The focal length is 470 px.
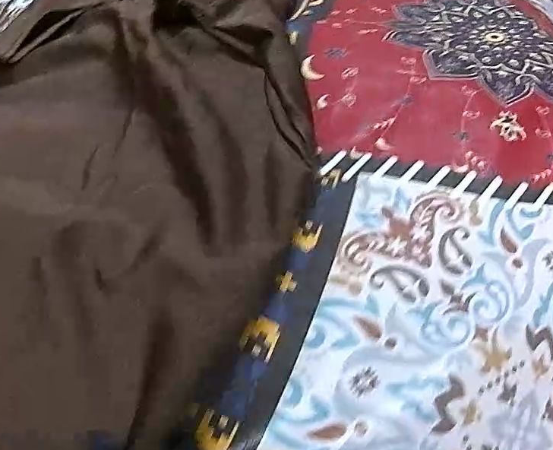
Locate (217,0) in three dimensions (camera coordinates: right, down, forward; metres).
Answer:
(-0.025, -0.135, 0.258)

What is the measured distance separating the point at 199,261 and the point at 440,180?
82 mm

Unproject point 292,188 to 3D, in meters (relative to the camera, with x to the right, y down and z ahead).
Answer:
(0.005, -0.012, 0.153)

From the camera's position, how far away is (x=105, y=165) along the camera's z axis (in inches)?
7.02

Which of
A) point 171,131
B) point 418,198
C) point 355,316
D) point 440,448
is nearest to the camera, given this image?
point 440,448

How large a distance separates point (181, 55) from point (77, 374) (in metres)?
0.16

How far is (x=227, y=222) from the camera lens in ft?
0.49

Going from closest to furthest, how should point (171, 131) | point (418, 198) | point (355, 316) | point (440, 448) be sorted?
point (440, 448) → point (355, 316) → point (418, 198) → point (171, 131)

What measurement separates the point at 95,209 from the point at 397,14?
179 mm

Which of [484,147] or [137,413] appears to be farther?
[484,147]

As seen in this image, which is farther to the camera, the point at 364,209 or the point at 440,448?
the point at 364,209

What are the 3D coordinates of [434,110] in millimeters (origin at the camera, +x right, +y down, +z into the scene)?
(61, -44, 166)

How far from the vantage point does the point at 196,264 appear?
0.14 meters

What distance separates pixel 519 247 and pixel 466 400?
4.8cm

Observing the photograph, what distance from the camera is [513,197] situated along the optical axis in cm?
13.6

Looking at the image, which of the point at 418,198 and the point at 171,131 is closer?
the point at 418,198

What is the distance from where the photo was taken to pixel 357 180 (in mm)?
153

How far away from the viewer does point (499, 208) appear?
0.14m

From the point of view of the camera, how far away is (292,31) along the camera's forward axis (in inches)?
8.83

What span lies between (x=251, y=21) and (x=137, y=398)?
191 mm

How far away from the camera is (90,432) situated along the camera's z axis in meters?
0.11

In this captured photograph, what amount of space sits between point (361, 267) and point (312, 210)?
0.03 metres

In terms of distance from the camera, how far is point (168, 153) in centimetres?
17.7
